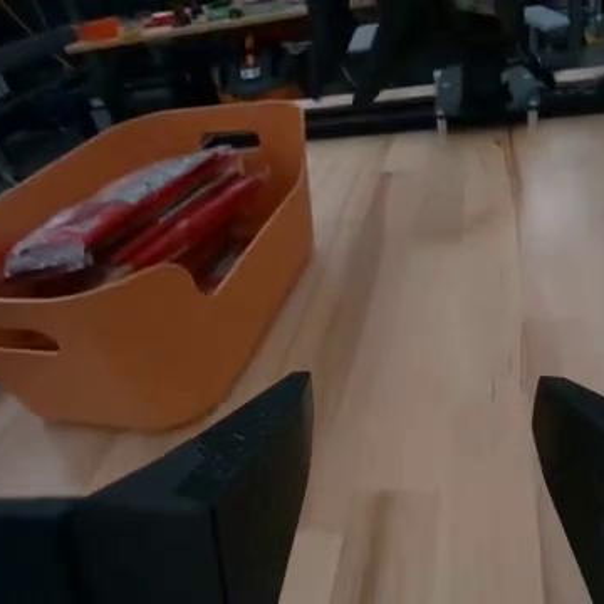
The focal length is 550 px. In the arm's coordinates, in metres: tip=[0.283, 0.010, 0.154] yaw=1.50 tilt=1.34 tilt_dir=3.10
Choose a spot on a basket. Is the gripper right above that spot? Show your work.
Basket: at (123, 354)
Spot straight below the gripper: below the picture
Gap right in the picture: about -0.158 m
Gap up in the picture: about 0.139 m
Picture right, in the arm's axes = (cos(yaw), sin(yaw)) = (cos(1.50), sin(1.50)) = (0.071, 0.997)
Picture up, in the arm's axes = (-sin(yaw), cos(yaw)) = (-0.997, 0.071)
Move = gap right * picture right + gap up * picture up = -0.158 * (0.071, 0.997) + 0.139 * (-0.997, 0.071) = (-0.150, -0.148) m
Goal = tip + move = (0.283, 0.010) + (-0.150, -0.148) = (0.133, -0.138) m
Length of the move = sqrt((-0.150)^2 + (-0.148)^2) = 0.211 m
Lined up (within 0.02 m)? 0.211 >= 0.02, so no
